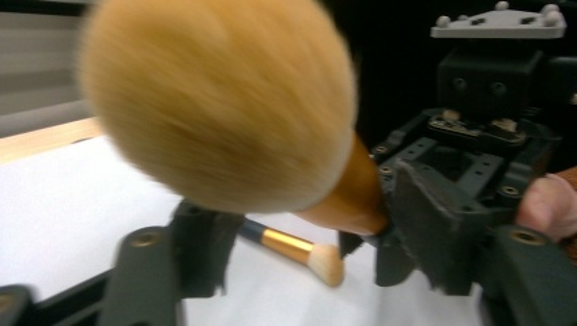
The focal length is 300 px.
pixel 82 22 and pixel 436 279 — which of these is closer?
pixel 436 279

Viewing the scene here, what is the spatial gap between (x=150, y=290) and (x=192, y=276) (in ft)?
0.07

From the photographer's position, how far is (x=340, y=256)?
0.429 ft

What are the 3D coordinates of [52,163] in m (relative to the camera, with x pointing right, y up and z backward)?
(-0.262, -0.001, -0.324)

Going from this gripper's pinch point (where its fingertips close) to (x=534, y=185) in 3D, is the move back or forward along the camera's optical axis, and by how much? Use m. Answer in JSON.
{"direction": "forward", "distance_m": 0.025}

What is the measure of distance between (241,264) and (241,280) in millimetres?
17

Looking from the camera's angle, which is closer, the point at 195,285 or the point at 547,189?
the point at 195,285

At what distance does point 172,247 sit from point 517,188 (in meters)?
0.14

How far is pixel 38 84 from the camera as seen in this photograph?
1.26 metres

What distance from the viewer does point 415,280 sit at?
274 mm

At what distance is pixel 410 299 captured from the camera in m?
0.25

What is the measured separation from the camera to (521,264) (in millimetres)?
57

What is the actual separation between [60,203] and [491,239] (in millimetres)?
334

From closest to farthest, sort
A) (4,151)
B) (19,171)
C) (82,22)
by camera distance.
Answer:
(19,171), (4,151), (82,22)

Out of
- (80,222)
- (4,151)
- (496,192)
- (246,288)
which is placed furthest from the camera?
(4,151)

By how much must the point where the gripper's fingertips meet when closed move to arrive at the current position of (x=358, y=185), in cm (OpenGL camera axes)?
(1.2, 0.1, 2.3)

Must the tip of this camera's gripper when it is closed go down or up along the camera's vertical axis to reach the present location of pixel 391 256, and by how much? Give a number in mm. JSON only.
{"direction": "down", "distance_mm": 28}

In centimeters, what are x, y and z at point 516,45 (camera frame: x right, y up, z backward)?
(11.8, 6.1, -15.1)

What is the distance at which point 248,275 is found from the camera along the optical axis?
0.24 m

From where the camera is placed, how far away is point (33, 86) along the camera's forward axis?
1.25 meters

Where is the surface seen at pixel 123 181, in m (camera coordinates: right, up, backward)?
(-0.181, -0.020, -0.321)

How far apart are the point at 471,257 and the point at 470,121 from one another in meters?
0.13

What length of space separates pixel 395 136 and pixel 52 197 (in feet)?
1.02

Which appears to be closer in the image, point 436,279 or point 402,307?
point 436,279

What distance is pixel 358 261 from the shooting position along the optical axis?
28.3 centimetres

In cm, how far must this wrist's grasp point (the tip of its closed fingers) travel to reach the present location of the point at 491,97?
11.8

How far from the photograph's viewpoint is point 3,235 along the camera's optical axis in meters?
0.23
